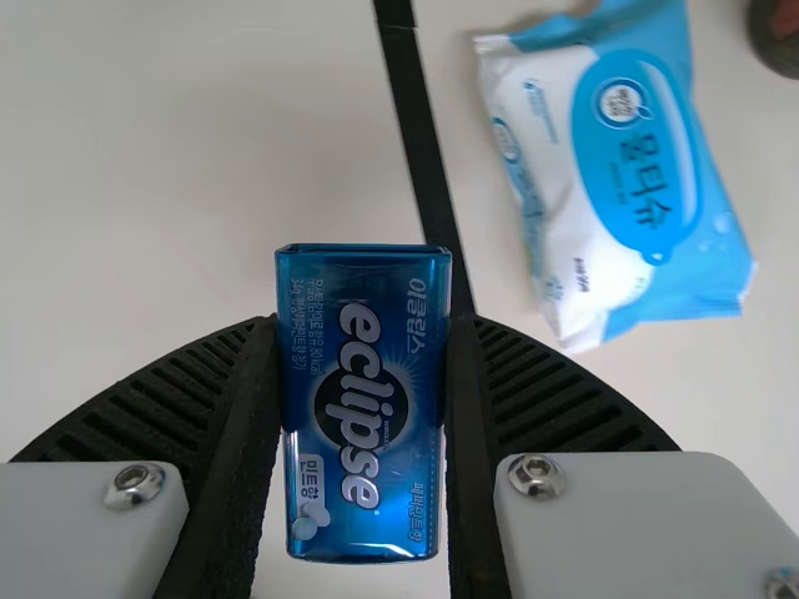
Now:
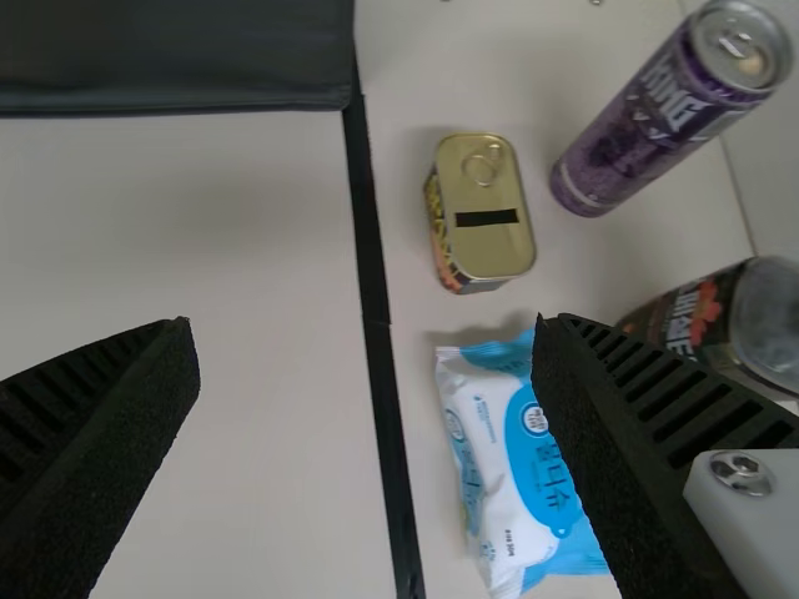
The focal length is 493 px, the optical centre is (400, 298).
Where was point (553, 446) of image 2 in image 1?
[646, 138]
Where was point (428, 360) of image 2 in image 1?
[470, 67]
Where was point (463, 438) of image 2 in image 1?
[518, 155]
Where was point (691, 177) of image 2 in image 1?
out of view
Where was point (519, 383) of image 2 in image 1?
[594, 55]
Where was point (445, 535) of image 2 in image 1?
[506, 288]
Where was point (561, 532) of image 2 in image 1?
[656, 257]
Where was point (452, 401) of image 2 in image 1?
[496, 99]
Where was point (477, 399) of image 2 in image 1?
[529, 87]
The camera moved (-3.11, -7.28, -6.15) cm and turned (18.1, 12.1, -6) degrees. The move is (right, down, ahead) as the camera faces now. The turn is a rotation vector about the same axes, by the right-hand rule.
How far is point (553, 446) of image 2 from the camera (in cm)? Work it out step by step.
In image 1: (646, 138)
Lens distortion: small
Without the rotation = (646, 138) rotated by (-18.1, -12.1, 6) degrees = (525, 323)
Shift in y = 323 − 446 = -123 px
Pixels from centre = 323 − 298 = 25 px
Depth = (focal length × move down − pixels from centre × move ahead) / shift = (493 × (-7.28) − 25 × (-6.15)) / (-123) = (-3589.04 − (-153.75)) / (-123) = -3435.29 / (-123) = 27.9 cm
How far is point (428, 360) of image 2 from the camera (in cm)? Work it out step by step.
In image 1: (470, 67)
Lens distortion: small
Without the rotation = (470, 67) rotated by (-18.1, -12.1, 6) degrees = (377, 241)
Shift in y = 241 − 360 = -119 px
Pixels from centre = 241 − 298 = -57 px
Depth = (focal length × move down − pixels from centre × move ahead) / shift = (493 × (-7.28) − (-57) × (-6.15)) / (-119) = (-3589.04 − 350.55) / (-119) = -3939.59 / (-119) = 33.1 cm
